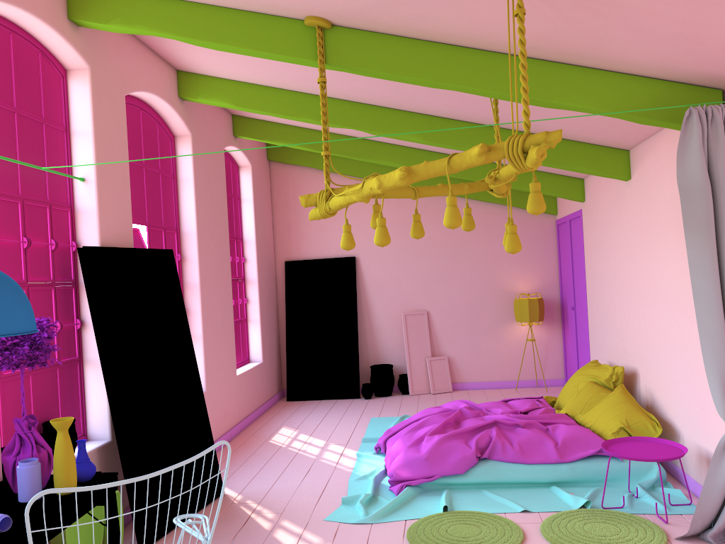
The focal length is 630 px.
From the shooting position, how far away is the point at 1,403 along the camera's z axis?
3.95 m

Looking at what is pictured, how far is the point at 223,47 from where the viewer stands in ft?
14.8

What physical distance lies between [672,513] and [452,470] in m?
1.68

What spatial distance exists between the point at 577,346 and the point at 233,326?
4.74 metres

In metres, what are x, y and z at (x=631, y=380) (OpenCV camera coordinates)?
(2.75, 1.03, 6.40)

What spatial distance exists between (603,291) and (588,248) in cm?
80

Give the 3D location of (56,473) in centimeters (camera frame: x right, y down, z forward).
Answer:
(-157, 100, 322)

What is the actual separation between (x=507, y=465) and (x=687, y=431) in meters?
1.45

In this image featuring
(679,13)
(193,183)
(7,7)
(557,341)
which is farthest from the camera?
(557,341)

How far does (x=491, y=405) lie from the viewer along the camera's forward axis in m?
6.75

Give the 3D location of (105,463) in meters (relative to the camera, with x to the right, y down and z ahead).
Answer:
(-1.94, 1.39, 4.73)

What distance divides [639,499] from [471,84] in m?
3.41

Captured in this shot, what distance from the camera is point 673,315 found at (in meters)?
5.18

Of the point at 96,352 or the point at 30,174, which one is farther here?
the point at 96,352

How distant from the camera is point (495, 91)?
424 cm

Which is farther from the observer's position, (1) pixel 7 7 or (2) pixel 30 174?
(2) pixel 30 174

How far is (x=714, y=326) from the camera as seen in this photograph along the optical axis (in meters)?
3.88

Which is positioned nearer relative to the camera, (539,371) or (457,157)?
(457,157)

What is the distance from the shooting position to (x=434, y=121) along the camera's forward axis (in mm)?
6270

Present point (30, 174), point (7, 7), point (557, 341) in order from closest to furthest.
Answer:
point (7, 7) < point (30, 174) < point (557, 341)

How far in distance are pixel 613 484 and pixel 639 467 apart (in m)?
0.25

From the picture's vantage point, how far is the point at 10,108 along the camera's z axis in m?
4.20

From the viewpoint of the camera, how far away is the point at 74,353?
4.80 meters
